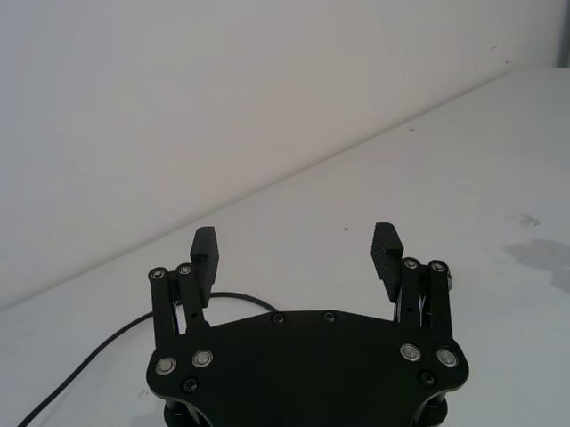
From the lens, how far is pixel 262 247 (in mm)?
418

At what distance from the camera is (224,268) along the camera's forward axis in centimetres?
40.3

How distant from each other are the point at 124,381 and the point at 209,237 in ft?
0.73

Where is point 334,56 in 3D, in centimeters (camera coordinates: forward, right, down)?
(50.7, 7.1, -23.4)

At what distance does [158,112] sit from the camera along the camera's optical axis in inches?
16.76

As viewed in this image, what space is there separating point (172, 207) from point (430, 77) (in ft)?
1.60

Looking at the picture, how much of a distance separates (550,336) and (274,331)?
0.24 meters

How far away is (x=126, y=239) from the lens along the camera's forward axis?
0.48 meters

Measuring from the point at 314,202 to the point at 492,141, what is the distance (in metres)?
0.27

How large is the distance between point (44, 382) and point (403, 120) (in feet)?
2.05

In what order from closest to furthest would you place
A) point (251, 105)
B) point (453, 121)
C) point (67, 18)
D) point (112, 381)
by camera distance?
1. point (112, 381)
2. point (67, 18)
3. point (251, 105)
4. point (453, 121)

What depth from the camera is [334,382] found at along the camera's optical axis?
94 millimetres

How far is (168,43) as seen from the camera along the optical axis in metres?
0.40

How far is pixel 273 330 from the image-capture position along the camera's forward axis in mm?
109

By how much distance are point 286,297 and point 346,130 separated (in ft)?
1.10

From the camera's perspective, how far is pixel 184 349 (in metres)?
0.10

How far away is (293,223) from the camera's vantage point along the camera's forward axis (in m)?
0.45

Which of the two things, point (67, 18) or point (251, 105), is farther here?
point (251, 105)

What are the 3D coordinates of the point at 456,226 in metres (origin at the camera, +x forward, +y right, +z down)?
(0.367, 0.179, 0.009)

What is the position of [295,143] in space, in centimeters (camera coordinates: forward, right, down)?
(53.8, 1.5, -11.3)

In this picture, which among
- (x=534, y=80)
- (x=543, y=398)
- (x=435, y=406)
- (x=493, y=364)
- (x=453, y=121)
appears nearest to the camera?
(x=435, y=406)

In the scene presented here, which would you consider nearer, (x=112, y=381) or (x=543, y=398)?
(x=543, y=398)
